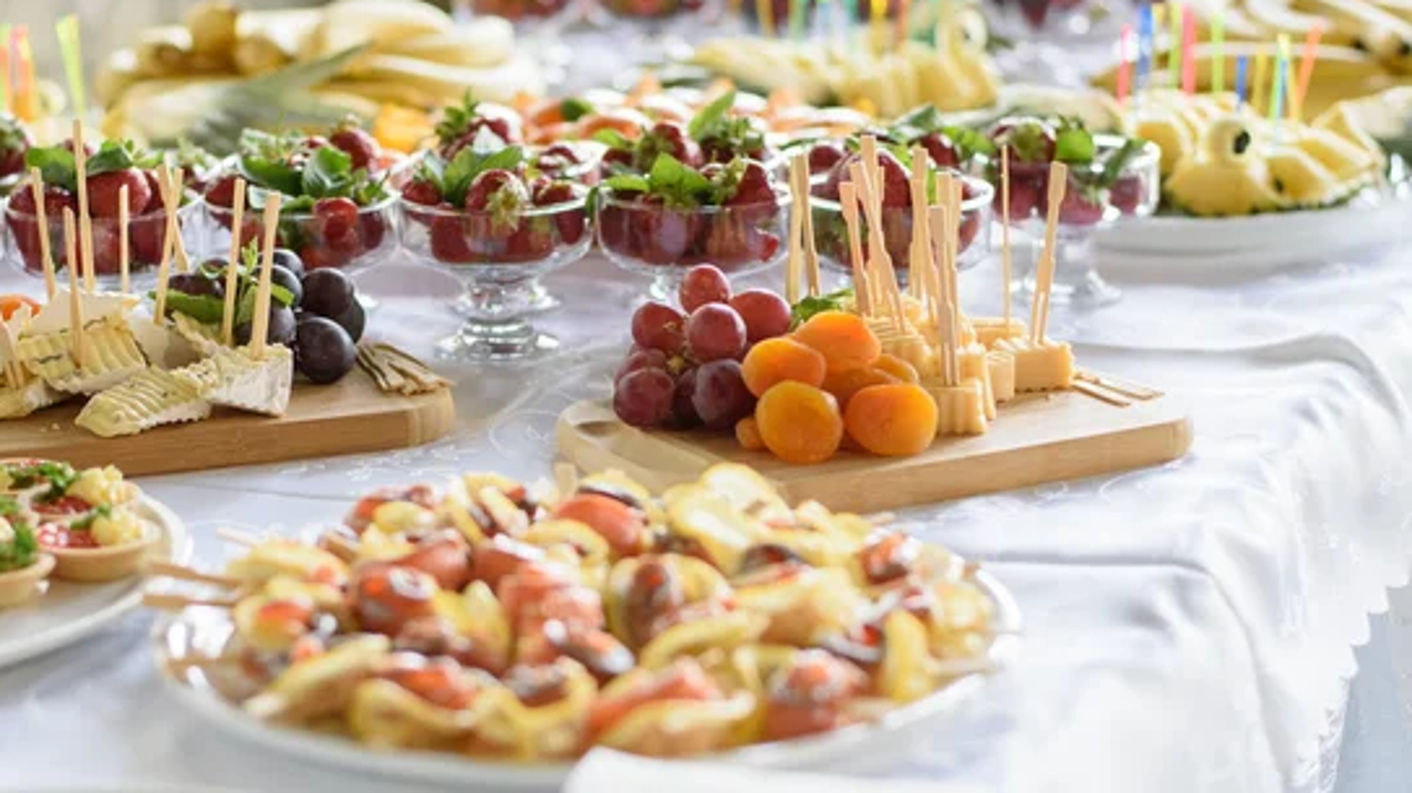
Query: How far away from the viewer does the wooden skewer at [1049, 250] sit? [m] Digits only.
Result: 1.610
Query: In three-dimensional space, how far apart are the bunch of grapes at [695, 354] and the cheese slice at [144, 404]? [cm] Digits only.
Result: 24.9
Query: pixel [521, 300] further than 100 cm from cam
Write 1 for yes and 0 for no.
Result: 1
